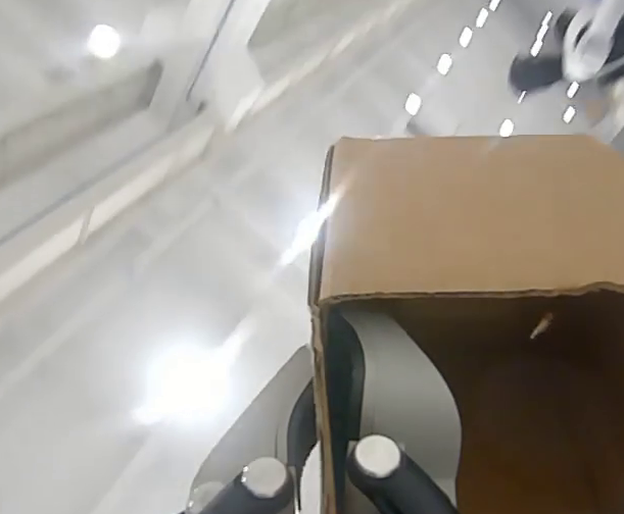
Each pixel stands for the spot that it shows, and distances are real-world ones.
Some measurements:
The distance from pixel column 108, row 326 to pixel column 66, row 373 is 1.7 ft.
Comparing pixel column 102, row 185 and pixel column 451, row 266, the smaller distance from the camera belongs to pixel column 451, row 266.
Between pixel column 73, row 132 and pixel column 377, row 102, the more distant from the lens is pixel column 377, row 102.
